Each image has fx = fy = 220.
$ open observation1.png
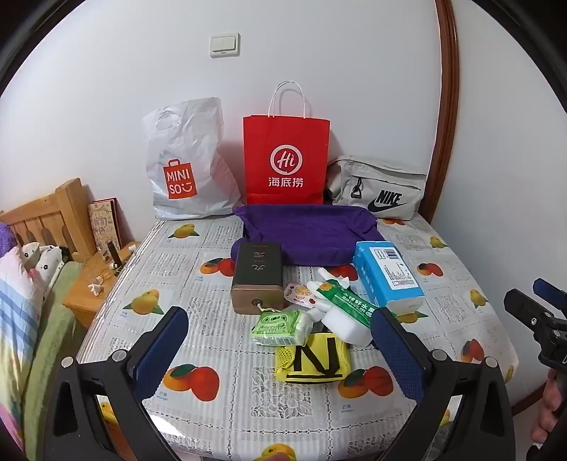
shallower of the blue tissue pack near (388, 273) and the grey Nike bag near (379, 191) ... The blue tissue pack
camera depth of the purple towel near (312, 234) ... 21 inches
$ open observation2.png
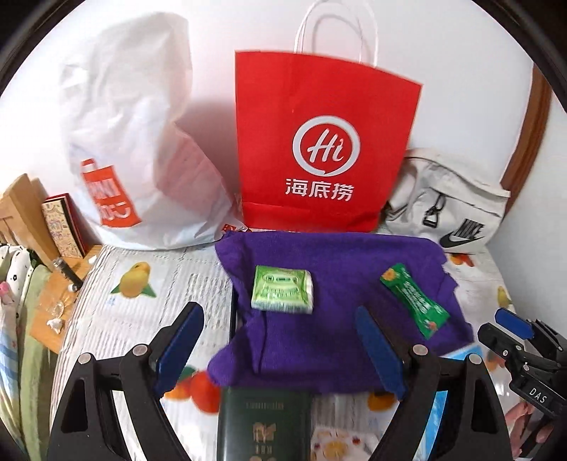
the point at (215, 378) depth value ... 7 inches
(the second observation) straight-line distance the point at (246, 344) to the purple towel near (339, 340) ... 4 inches
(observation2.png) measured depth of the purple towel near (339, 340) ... 10 inches
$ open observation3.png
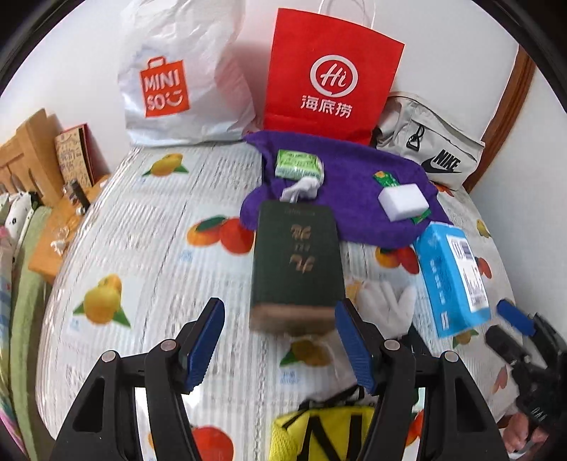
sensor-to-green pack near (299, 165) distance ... 12 inches
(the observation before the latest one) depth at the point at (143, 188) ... 8 inches
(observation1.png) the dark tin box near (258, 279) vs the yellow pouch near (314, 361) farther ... The dark tin box
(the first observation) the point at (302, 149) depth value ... 21 inches
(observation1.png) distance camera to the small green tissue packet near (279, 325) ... 11 inches
